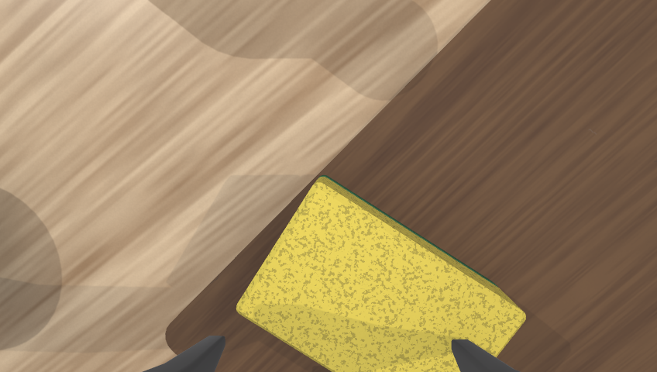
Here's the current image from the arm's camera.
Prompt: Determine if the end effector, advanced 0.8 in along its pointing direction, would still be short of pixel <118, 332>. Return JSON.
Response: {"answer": true}

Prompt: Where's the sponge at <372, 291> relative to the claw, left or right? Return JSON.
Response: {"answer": "right"}

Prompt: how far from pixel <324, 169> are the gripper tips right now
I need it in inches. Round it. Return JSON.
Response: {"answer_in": 3}

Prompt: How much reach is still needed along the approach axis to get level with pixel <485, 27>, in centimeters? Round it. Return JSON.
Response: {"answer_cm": 3}

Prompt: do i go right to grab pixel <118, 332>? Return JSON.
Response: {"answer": false}

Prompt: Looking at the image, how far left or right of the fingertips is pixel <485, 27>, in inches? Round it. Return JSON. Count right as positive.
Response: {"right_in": 2}

